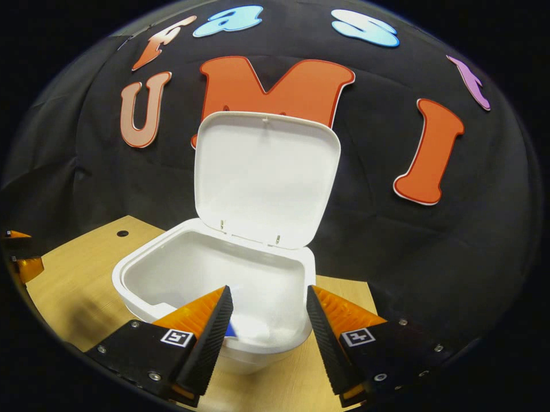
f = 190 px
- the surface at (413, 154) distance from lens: 30.4 centimeters.
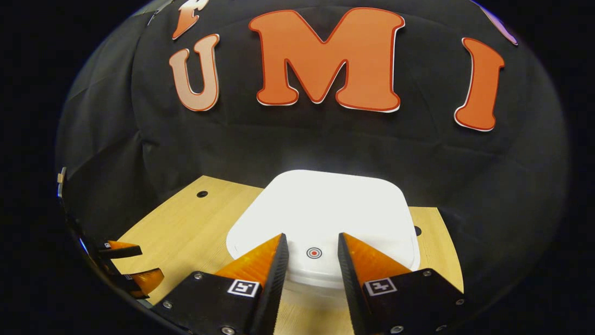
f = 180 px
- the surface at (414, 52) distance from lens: 21.9 centimeters.
